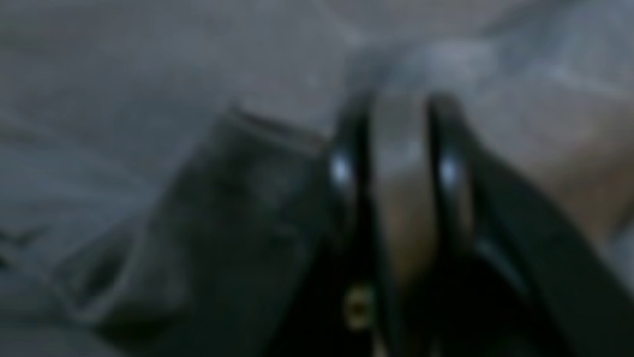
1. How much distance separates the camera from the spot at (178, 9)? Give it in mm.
around 173 millimeters
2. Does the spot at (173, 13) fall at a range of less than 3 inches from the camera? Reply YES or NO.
NO
